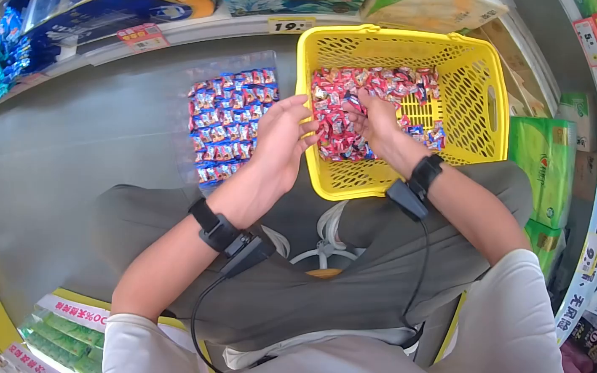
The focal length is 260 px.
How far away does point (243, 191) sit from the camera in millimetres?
272

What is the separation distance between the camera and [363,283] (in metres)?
0.381

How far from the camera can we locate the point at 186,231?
0.862 feet

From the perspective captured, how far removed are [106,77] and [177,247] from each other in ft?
2.234

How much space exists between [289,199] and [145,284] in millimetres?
482

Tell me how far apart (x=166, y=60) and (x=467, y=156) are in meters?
0.823

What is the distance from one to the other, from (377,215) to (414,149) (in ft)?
0.585

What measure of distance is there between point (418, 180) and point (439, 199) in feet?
0.135

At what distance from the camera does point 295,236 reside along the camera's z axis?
711 millimetres

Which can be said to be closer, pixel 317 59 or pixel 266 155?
pixel 266 155

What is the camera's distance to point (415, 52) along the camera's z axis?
1.661ft

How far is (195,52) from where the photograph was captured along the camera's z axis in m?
0.564

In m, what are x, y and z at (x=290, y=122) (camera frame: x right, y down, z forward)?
(-0.009, -0.075, 0.296)

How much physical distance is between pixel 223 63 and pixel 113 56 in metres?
0.318

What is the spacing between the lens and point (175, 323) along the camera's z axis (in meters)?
0.341

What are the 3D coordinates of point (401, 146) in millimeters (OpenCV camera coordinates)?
(154, -57, 360)

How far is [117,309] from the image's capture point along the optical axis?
0.225 m

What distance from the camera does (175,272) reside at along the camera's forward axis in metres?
0.256

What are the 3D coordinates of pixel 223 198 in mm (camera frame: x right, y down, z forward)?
(-79, 13, 268)
